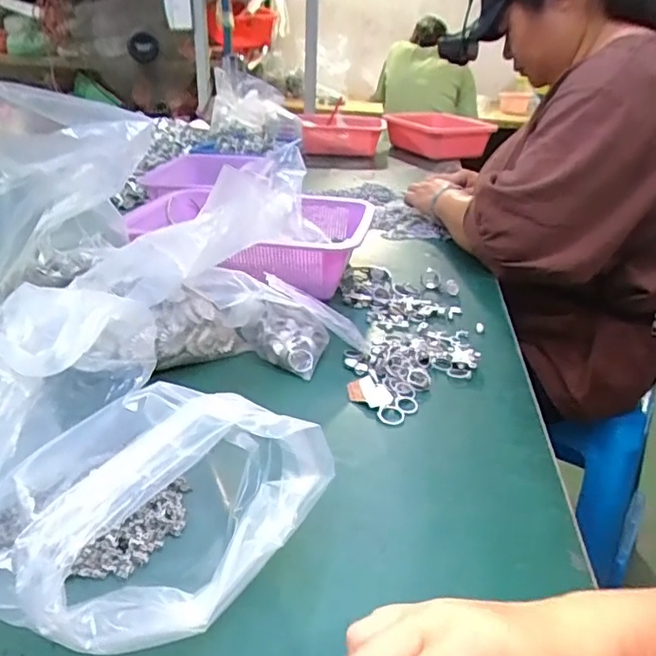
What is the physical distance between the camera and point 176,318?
0.51 m

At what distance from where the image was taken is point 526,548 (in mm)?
354

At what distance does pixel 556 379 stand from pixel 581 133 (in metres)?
0.36

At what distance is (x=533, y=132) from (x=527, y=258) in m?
0.15

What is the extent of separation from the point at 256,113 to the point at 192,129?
0.17 meters

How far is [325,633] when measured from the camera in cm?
29.8

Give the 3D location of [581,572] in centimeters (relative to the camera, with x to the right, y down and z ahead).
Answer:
(15.1, 14.5, 33.1)

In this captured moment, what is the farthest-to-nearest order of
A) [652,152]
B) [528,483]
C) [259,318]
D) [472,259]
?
[472,259] → [652,152] → [259,318] → [528,483]

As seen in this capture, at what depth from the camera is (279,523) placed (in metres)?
0.33

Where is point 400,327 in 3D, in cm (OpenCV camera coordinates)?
(8.0, -0.1, 61.5)

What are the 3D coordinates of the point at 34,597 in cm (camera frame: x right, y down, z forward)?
(-11.3, 10.4, 21.5)

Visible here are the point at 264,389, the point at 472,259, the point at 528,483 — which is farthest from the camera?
the point at 472,259

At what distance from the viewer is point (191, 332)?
51.7 centimetres

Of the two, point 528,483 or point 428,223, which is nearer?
point 528,483

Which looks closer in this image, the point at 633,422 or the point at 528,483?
the point at 528,483

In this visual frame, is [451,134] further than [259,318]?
Yes

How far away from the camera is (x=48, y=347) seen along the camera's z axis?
41.9 cm

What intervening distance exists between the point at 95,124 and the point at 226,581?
449 millimetres

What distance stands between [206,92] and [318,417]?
152.1cm

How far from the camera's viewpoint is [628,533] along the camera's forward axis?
1.03 metres

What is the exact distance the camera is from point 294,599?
1.031 ft

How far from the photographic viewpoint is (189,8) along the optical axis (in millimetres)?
1652

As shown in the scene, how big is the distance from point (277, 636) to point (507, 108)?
75.13 inches
